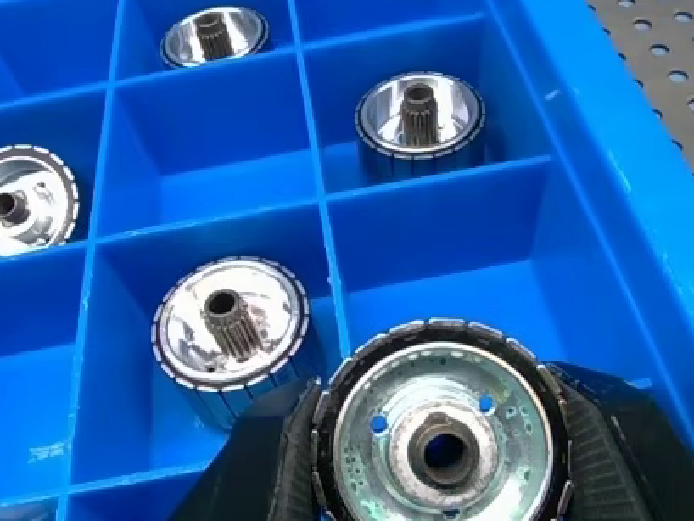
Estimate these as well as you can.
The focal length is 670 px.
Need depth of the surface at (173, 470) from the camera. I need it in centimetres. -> About 11.8 cm.
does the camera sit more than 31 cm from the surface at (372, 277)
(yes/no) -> No
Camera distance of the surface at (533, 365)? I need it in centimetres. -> Depth: 9.7 cm.
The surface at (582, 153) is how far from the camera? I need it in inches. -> Around 5.1 in.
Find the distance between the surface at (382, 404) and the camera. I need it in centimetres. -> The camera is 9.8 cm from the surface at (382, 404).
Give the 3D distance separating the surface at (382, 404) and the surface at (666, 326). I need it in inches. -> 1.9 in or so.
